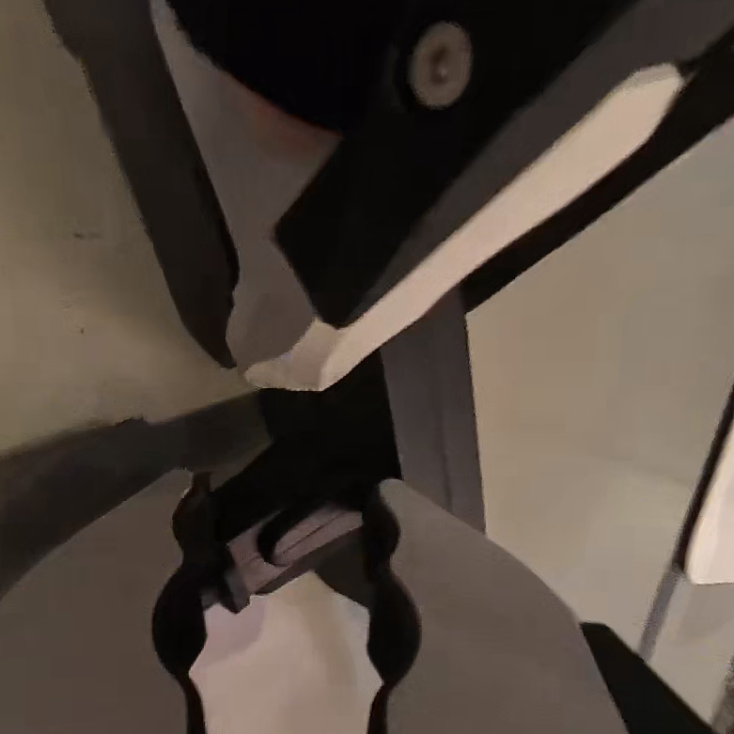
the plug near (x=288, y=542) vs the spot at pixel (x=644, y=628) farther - the spot at pixel (x=644, y=628)
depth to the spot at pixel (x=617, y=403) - 11.3 inches
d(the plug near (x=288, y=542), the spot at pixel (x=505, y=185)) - 3.2 inches
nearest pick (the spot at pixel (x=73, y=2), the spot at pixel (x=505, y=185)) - the spot at pixel (x=505, y=185)
